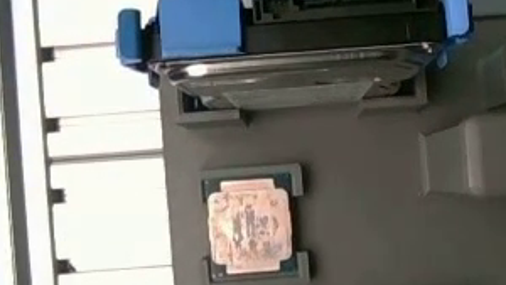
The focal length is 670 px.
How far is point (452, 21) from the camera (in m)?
0.210
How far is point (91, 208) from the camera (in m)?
0.371
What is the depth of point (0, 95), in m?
0.368
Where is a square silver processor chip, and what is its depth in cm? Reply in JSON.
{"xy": [250, 231], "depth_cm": 34.9}
